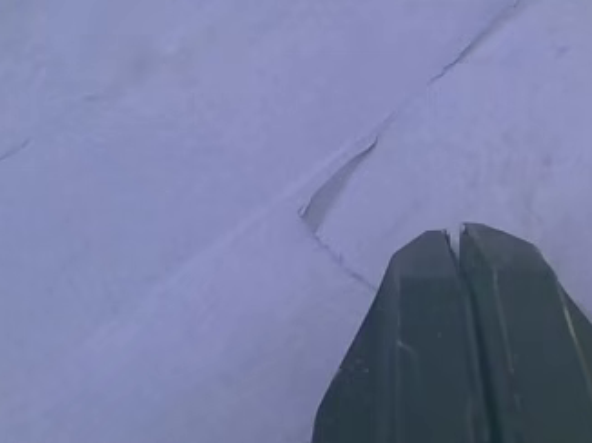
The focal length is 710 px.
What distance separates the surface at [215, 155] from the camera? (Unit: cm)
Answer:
11.7 centimeters
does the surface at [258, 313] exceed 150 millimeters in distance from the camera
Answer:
no
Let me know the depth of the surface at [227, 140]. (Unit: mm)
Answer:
117 millimeters
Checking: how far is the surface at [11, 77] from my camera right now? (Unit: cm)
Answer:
13.1 centimeters
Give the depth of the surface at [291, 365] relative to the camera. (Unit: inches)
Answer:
3.9 inches
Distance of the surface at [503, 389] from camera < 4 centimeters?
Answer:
no
